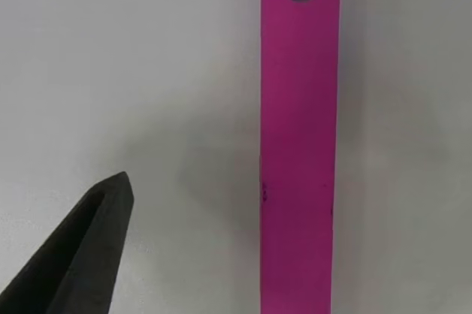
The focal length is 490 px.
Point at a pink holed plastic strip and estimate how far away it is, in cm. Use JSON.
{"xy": [301, 22], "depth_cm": 12.0}
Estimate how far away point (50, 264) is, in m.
0.09
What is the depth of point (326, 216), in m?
0.13
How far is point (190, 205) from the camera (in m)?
0.14
